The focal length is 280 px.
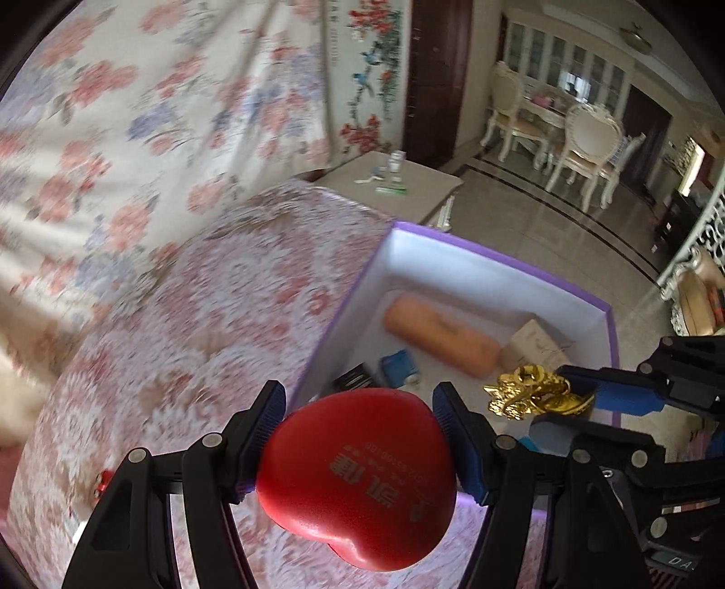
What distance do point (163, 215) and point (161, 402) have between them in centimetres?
49.6

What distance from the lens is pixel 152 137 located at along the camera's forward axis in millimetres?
393

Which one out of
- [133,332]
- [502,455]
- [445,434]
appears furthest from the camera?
[133,332]

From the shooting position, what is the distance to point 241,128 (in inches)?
22.70

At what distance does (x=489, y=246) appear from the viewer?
1454 millimetres

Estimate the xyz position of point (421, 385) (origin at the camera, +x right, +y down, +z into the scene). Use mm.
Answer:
(65, 74, 279)

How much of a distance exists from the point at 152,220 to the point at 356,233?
0.515 meters

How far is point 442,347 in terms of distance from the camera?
0.999 feet

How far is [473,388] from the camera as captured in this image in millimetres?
297

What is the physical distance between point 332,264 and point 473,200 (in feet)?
5.671

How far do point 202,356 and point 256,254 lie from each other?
18.9 centimetres

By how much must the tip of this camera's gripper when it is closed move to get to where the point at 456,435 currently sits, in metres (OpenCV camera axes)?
(0.033, 0.005, -0.048)

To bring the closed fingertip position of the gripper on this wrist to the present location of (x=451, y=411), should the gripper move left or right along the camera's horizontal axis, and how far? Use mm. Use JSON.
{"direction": "right", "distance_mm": 33}

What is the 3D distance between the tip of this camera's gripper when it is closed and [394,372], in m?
0.163

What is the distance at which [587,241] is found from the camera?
159.2cm

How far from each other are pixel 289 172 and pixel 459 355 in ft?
2.630

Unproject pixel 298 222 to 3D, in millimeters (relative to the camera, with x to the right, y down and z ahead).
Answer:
(-109, -164, 474)

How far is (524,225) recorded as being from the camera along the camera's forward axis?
1607mm

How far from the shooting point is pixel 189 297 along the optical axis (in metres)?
0.381

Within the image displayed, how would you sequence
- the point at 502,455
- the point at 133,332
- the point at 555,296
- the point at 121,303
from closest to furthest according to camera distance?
the point at 502,455, the point at 555,296, the point at 133,332, the point at 121,303

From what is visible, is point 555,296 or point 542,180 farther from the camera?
point 542,180

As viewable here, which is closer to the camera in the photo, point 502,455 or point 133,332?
point 502,455

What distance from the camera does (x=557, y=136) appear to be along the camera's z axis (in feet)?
6.131

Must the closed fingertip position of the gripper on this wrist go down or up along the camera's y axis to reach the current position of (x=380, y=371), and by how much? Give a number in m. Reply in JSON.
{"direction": "down", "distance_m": 0.030}

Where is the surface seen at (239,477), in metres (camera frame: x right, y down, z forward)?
(-0.033, 0.046, 0.063)

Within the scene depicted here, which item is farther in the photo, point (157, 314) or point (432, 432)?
point (157, 314)

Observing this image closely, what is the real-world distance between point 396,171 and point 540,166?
228.4cm
